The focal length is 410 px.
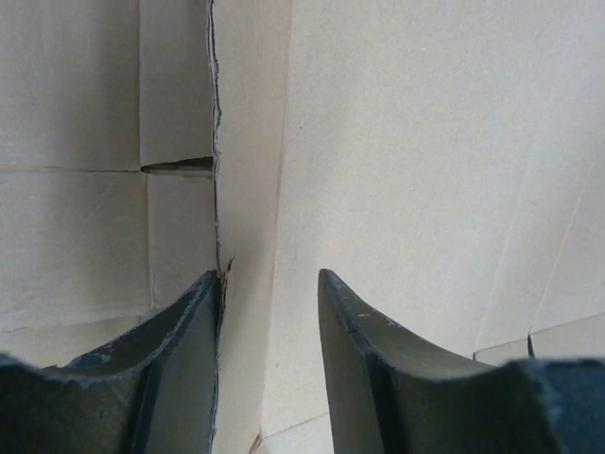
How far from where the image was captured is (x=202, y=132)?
16.3 cm

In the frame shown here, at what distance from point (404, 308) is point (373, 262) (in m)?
0.046

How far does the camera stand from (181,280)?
0.551 ft

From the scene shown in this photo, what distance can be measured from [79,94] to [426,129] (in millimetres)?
153

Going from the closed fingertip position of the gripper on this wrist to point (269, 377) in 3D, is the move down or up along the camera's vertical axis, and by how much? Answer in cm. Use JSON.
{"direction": "down", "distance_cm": 6.1}

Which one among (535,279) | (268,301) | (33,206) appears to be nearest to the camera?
(33,206)

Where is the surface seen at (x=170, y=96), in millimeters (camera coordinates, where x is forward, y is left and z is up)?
(156, 52, 51)

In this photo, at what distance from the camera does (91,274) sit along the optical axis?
0.153 metres

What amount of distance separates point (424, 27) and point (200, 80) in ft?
0.322

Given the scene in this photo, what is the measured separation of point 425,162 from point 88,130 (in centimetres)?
15.5

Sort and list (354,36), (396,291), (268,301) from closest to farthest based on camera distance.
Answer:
(354,36), (268,301), (396,291)

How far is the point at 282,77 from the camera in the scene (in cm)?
16.2

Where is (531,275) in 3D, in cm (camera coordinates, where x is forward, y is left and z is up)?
(30.1, -16.3, -3.5)

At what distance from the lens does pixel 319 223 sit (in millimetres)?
193

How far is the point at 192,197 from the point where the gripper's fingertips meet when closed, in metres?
0.048

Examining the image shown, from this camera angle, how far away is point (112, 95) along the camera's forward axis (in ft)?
0.485

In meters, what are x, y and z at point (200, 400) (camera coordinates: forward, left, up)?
(0.100, 0.026, -0.043)

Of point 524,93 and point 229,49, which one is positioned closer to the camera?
point 229,49

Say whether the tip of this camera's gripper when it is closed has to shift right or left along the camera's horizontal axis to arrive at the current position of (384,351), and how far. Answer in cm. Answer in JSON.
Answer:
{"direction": "right", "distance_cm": 2.8}

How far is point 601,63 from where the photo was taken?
0.247 m

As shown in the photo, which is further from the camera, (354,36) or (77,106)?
(354,36)

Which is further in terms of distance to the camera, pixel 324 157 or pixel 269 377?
pixel 269 377

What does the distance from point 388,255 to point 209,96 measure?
0.124 m

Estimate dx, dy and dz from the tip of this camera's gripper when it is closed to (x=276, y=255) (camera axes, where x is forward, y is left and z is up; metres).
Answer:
(0.038, 0.000, 0.006)

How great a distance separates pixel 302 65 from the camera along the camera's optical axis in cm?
16.4

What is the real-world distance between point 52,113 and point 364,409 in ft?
0.459

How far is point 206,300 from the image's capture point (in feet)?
0.367
